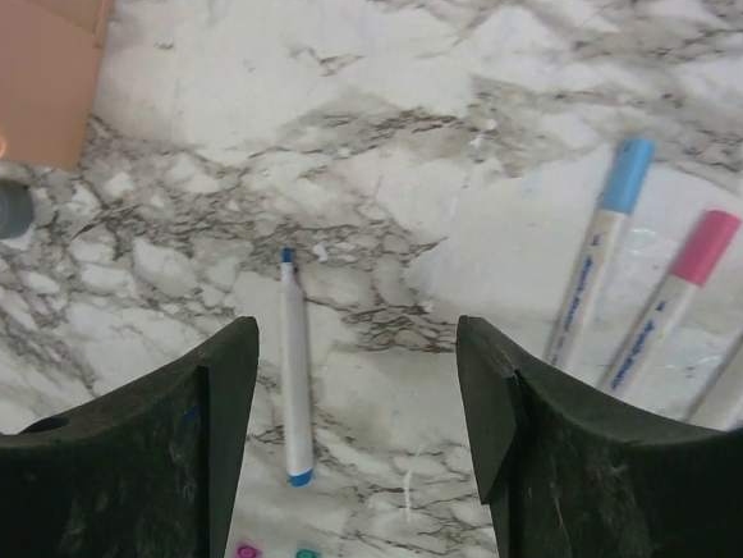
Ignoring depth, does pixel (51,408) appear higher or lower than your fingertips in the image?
Lower

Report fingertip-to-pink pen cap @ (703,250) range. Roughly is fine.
About 15 cm

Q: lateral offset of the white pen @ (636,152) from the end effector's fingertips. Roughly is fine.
Right by 11 cm

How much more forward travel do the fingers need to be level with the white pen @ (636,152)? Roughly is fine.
About 8 cm

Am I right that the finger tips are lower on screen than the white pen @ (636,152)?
Yes

